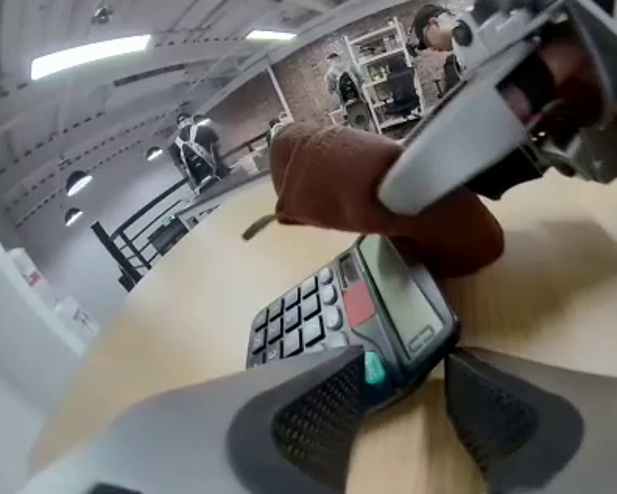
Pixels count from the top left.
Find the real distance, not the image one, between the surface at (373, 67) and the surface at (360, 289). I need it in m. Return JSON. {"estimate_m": 4.816}
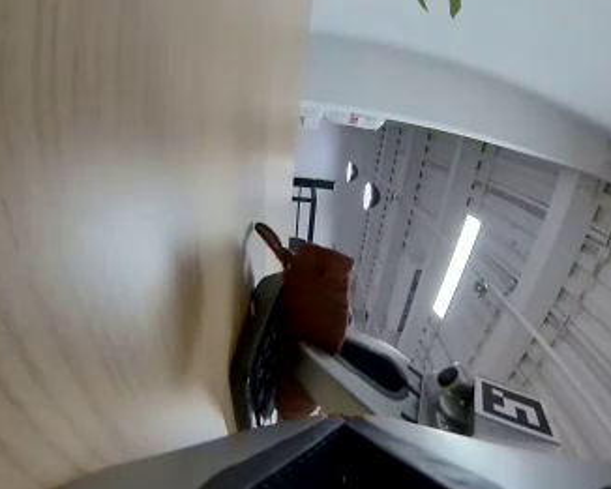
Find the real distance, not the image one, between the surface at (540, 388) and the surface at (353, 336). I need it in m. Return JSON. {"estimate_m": 2.912}
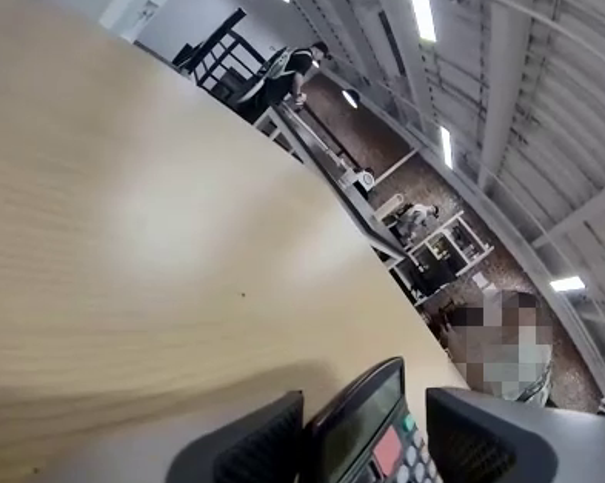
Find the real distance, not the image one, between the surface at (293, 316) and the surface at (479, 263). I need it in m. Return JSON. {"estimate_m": 4.701}
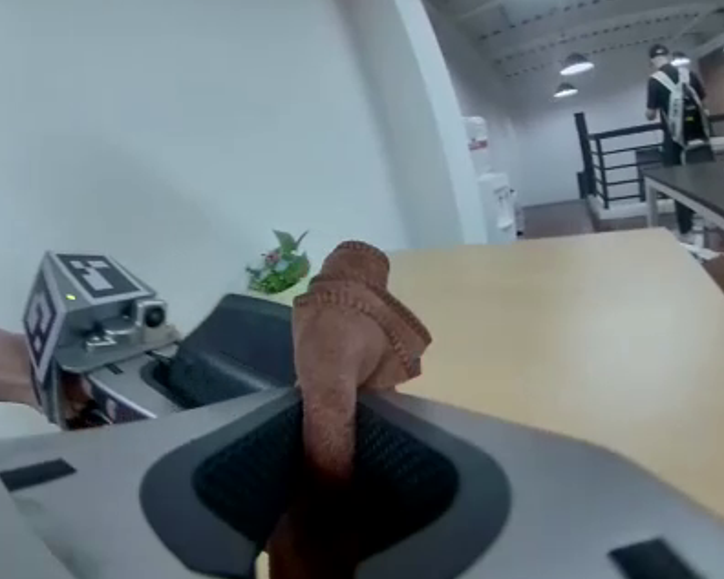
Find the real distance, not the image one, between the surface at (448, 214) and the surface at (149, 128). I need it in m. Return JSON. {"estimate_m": 1.343}
